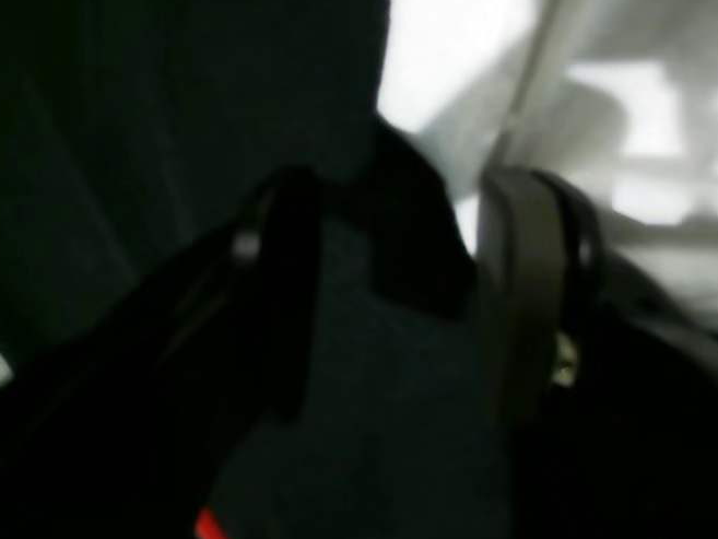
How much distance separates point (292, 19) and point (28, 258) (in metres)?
0.255

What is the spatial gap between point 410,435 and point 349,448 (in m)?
0.034

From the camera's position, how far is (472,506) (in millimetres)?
182

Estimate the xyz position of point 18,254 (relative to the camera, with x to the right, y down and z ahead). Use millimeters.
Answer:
(-187, -9, 345)

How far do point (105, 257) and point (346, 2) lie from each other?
190mm

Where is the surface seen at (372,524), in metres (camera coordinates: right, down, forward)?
(0.006, 0.095, 0.224)

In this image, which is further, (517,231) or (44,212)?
(44,212)

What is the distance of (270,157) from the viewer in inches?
7.00

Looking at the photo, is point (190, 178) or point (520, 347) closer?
point (520, 347)

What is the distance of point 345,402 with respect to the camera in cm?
20.4

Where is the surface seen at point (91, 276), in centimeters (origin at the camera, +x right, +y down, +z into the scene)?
(-12.7, 0.3, 29.9)

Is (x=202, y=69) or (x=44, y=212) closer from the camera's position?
(x=202, y=69)

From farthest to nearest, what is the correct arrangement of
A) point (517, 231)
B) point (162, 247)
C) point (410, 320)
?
point (162, 247) → point (410, 320) → point (517, 231)

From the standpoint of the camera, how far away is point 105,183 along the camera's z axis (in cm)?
25.3

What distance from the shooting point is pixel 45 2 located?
227 mm

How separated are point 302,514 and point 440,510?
0.086 metres

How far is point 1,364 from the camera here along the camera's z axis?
16.58 inches

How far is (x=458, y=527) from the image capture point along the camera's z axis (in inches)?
7.54

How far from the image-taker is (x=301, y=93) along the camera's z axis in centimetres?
15.9

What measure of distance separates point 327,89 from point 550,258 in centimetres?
9.1

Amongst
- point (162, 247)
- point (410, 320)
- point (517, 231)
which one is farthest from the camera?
point (162, 247)

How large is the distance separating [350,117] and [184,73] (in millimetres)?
68

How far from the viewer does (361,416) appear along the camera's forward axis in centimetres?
20.1
